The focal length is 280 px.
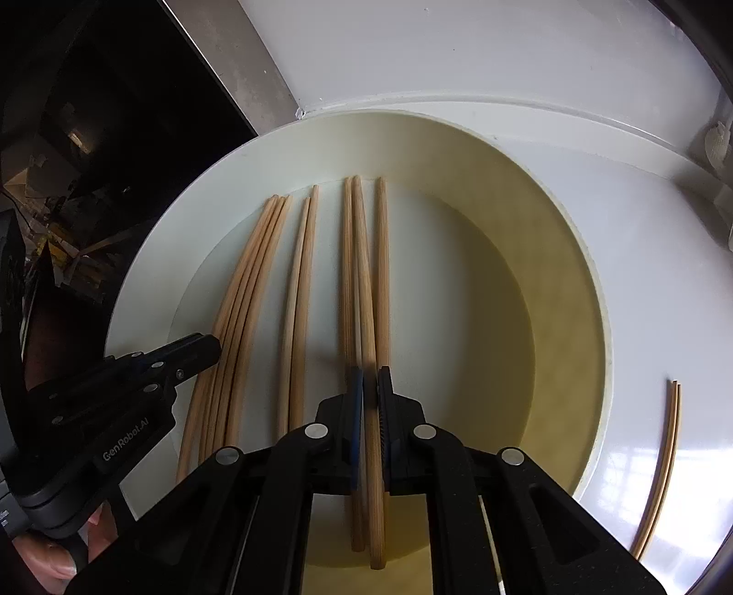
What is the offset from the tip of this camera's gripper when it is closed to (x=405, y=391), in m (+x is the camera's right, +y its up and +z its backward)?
(0.017, -0.003, -0.007)

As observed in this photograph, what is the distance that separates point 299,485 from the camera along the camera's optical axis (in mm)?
54

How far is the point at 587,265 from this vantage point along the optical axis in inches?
3.03

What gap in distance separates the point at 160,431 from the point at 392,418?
0.098 meters

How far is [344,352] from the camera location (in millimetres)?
151

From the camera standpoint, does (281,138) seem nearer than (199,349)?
No

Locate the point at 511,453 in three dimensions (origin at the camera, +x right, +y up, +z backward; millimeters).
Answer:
(40, -39, -64)

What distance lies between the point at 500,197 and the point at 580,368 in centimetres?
8.8

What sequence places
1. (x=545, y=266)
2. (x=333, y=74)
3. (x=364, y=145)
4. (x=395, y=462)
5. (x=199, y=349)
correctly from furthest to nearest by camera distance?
(x=333, y=74), (x=364, y=145), (x=199, y=349), (x=545, y=266), (x=395, y=462)

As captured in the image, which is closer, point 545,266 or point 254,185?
point 545,266

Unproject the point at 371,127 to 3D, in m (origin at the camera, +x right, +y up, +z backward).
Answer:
(0.002, 0.114, -0.148)

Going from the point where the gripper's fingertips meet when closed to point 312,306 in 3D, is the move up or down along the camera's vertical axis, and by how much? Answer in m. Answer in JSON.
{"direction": "up", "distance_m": 0.040}

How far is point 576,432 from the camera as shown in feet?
0.228

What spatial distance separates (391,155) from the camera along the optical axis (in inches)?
6.34

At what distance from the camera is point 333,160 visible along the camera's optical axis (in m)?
0.179

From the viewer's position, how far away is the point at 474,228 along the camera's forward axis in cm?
15.5

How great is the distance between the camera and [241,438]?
0.147 metres

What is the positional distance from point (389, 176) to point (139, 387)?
0.639ft

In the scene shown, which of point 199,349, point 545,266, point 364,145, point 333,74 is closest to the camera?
point 545,266

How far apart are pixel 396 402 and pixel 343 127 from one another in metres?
0.164

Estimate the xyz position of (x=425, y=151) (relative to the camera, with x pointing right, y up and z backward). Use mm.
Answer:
(33, 94, -143)

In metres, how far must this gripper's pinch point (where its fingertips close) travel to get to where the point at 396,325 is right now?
0.038

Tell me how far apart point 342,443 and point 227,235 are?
207 millimetres

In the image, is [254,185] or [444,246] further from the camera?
[254,185]

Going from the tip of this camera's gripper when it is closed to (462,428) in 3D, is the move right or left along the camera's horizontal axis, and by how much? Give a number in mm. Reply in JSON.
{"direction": "right", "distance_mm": 44}

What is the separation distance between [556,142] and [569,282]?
212 millimetres

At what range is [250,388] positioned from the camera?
0.158 m
